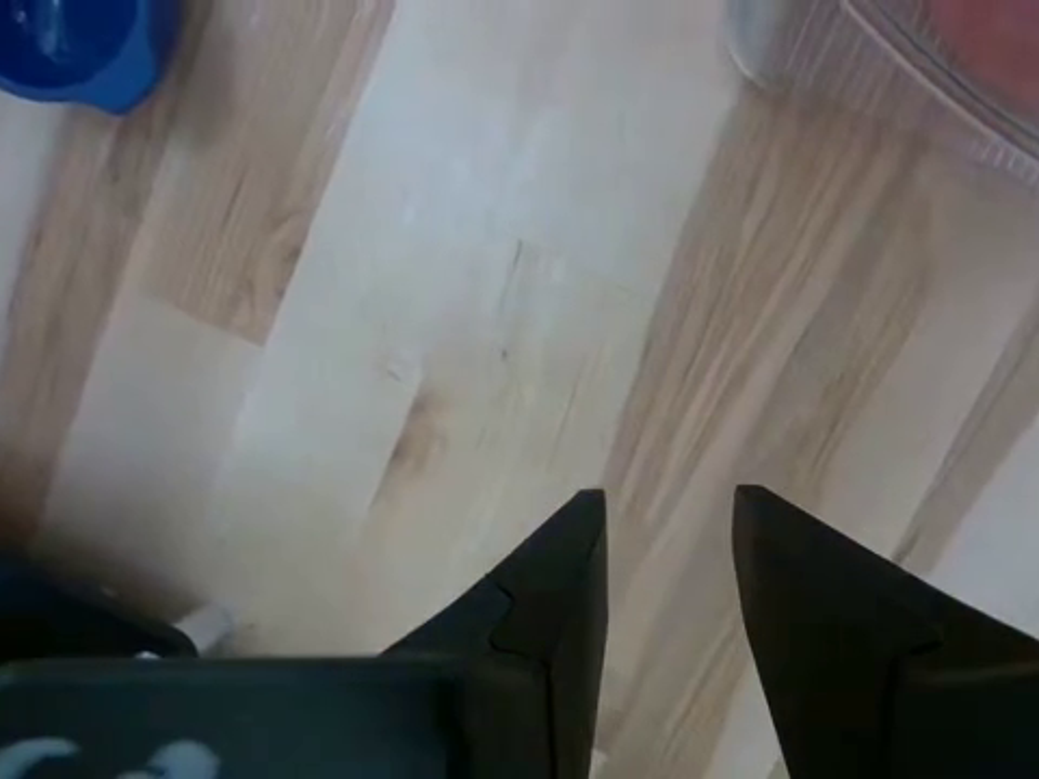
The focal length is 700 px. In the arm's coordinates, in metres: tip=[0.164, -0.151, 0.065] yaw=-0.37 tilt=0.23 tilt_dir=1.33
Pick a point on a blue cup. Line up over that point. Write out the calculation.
Blue cup: at (61, 50)
Where the gripper would land: (653, 434)
Error right in the picture ≈ -0.150 m
Error up in the picture ≈ 0.099 m
Picture right, in the arm's axes = (cos(yaw), sin(yaw)) = (cos(-0.37), sin(-0.37)) = (0.932, -0.362)
Picture up, in the arm's axes = (-sin(yaw), cos(yaw)) = (0.362, 0.932)
Move = error right × picture right + error up × picture up = -0.150 × (0.932, -0.362) + 0.099 × (0.362, 0.932) = (-0.104, 0.147) m
New position = tip + move = (0.164, -0.151) + (-0.104, 0.147) = (0.060, -0.004) m
Length of the move = √((-0.104)² + 0.147²) = 0.180 m
Lined up before the move (within 0.02 m)? 0.180 ≥ 0.02, so no
